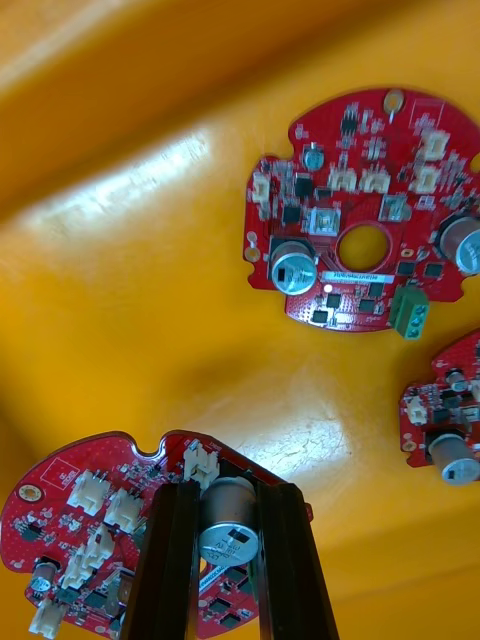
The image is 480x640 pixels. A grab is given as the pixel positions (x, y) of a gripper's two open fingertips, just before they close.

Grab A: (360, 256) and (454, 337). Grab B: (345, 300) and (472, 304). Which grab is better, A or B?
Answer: B

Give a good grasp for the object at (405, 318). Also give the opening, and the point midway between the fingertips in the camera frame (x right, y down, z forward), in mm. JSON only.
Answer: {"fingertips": [[368, 306], [446, 313]], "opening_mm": 31, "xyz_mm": [70, 0, 156]}

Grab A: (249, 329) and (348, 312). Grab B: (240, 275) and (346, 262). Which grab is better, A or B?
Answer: B

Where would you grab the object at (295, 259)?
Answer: [[242, 261], [341, 260]]

